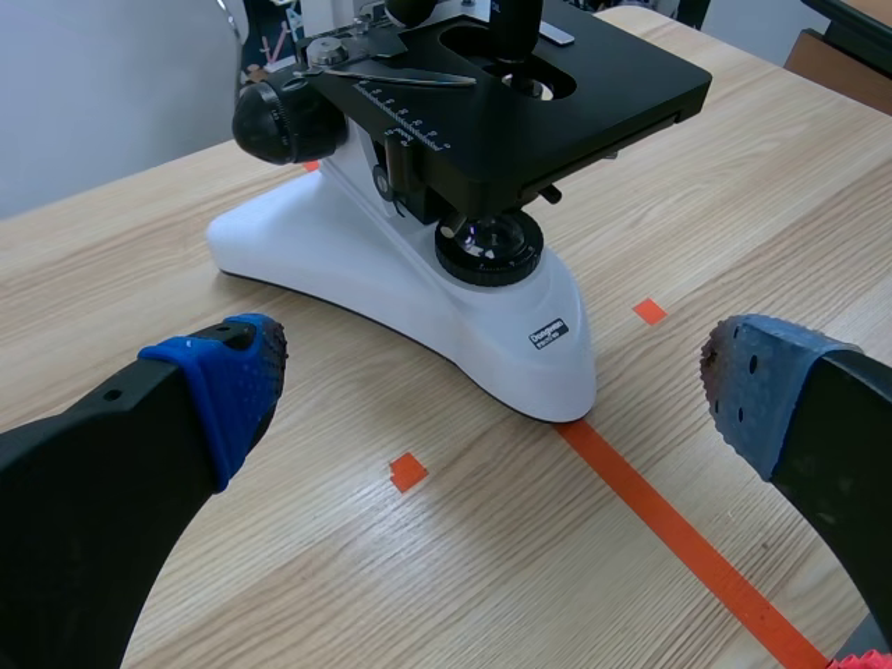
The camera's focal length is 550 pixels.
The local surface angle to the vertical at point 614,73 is 89°.
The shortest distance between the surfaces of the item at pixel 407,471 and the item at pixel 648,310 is 20 centimeters.
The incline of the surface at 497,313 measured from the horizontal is 29°.
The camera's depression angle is 51°.
